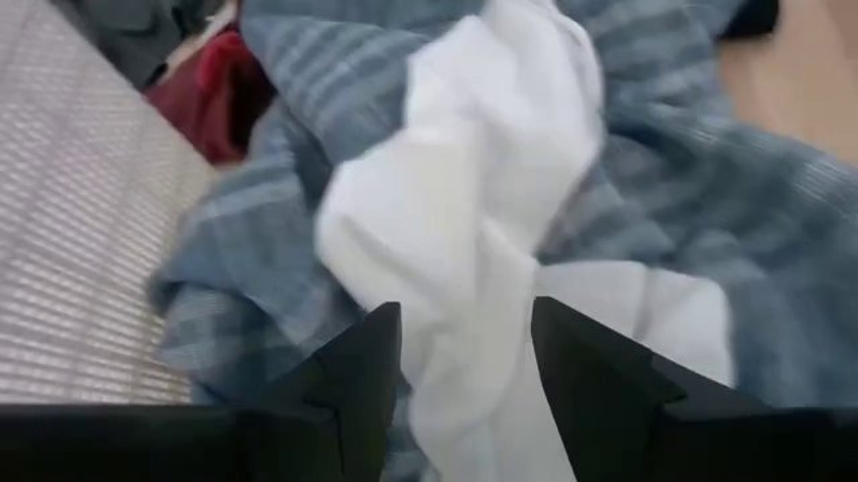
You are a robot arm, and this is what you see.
Using the camera on my hand, how far up or down is the white garment at (x=463, y=228) from where I point? (Unit: centimeters)
Up 1.6 cm
side-to-side offset of the white garment at (x=463, y=228) from fingertips
(Unit: centimeters)
Left 0.1 cm
How far does the arm still need to advance before the fingertips are even with the white garment at (x=463, y=228)? (Unit: centimeters)
2.7 cm
